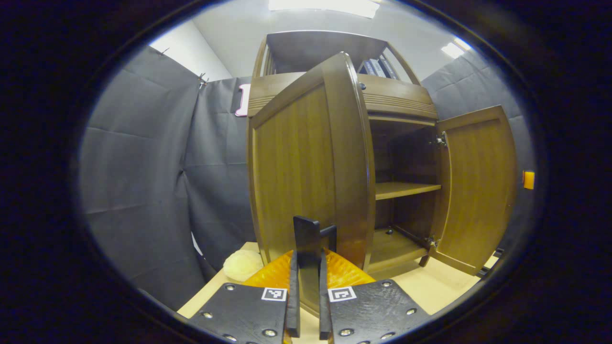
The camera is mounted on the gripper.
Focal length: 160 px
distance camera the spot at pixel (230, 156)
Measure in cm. It's about 83cm away.
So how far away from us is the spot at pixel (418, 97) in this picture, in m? Estimated at 0.32m.
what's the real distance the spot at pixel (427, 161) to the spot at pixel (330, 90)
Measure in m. About 0.46m apart.
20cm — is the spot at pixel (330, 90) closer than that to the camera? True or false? True.
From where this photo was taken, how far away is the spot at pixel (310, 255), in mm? 117mm from the camera.
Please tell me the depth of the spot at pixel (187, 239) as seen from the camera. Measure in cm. The camera is 59cm from the spot at pixel (187, 239).
